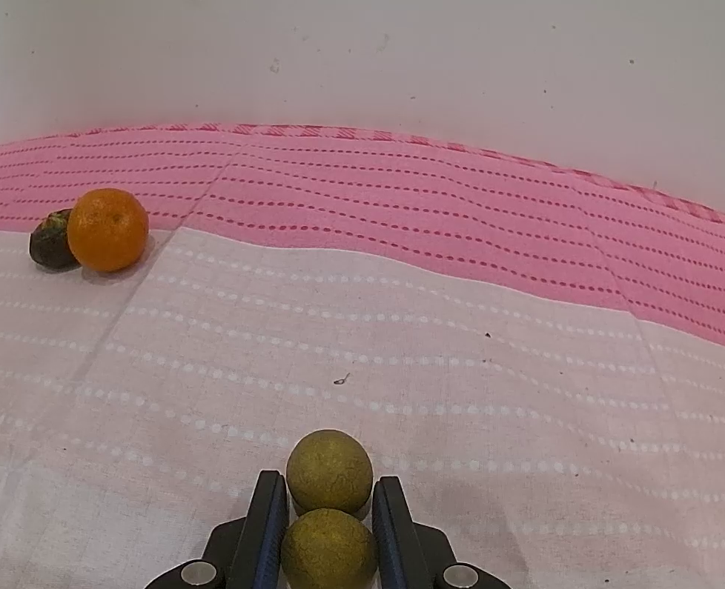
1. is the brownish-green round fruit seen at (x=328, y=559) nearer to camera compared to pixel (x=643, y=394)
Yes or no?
yes
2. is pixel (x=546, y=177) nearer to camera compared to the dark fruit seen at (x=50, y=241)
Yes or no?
no
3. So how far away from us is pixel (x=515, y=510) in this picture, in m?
0.123 m
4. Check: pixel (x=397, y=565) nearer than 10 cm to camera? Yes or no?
yes
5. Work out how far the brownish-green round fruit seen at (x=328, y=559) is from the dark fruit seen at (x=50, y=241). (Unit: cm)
18.8 cm
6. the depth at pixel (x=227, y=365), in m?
0.154 m
